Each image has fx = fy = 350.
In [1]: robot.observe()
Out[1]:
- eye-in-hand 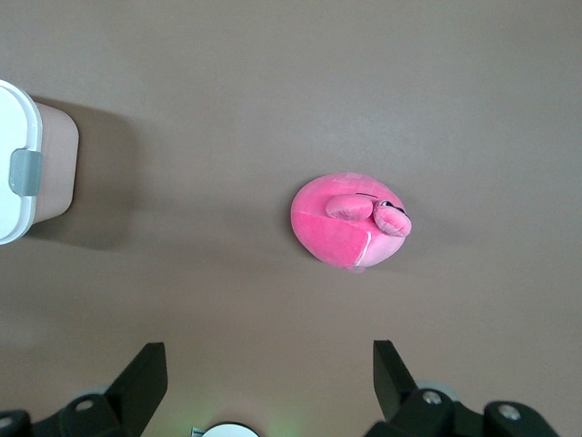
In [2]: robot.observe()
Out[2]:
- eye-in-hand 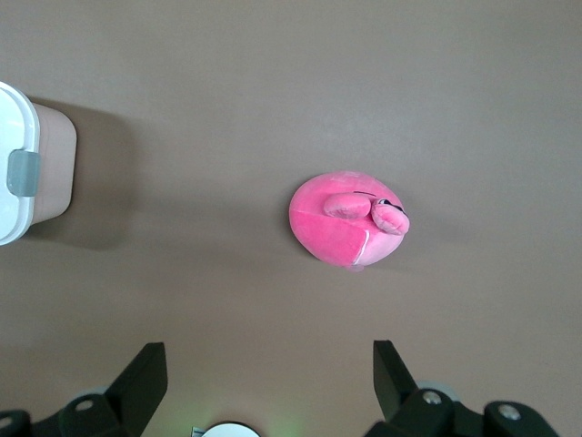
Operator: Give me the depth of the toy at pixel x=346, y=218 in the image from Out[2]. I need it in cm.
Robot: 47.8
